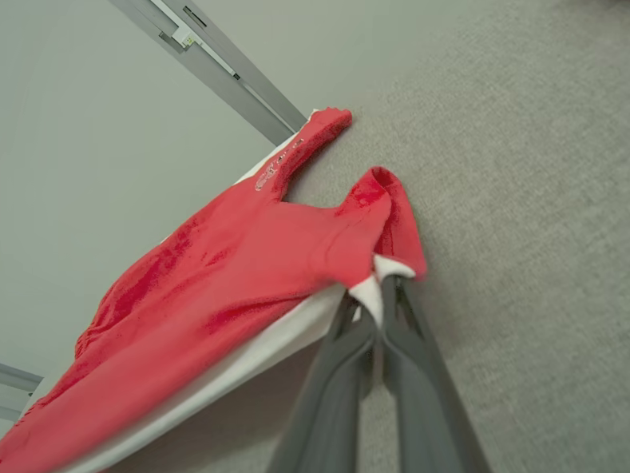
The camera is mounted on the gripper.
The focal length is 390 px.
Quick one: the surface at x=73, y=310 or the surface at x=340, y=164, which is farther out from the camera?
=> The surface at x=73, y=310 lies farther out.
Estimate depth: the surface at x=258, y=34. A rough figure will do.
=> Estimated at 61 centimeters.
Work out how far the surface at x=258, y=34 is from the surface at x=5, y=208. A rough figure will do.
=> About 58 centimeters.
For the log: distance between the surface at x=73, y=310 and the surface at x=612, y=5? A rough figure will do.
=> The distance is about 112 centimeters.
